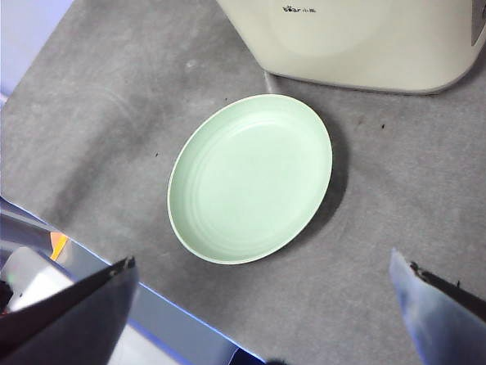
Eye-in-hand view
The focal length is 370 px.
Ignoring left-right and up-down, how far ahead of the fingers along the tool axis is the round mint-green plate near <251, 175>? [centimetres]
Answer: 27.7 cm
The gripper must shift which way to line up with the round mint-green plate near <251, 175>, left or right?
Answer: Left
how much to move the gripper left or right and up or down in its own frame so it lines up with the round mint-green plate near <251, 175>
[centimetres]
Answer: Left: 1.8 cm and down: 5.6 cm
